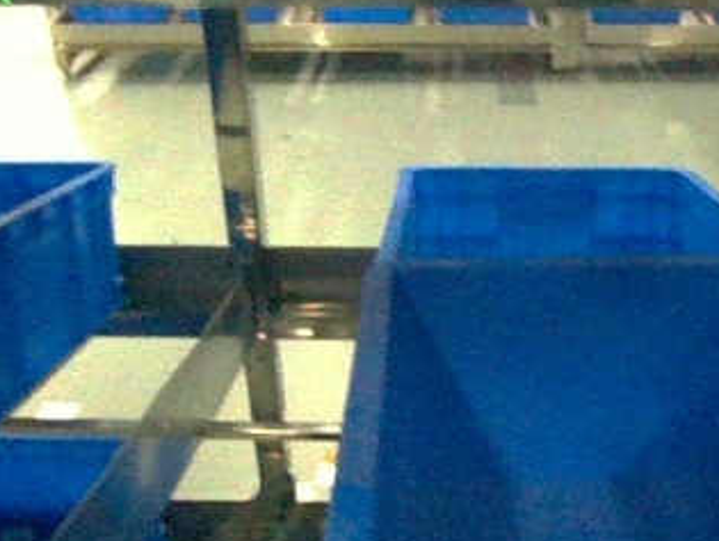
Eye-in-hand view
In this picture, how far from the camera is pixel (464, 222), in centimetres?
About 102.8 centimetres

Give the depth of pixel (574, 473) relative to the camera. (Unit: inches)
About 25.5 inches

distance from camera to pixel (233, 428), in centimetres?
About 88.4 centimetres

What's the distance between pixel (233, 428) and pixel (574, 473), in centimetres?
About 36.3 centimetres

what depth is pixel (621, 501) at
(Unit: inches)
About 24.5 inches

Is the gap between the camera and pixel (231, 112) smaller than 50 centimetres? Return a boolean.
False

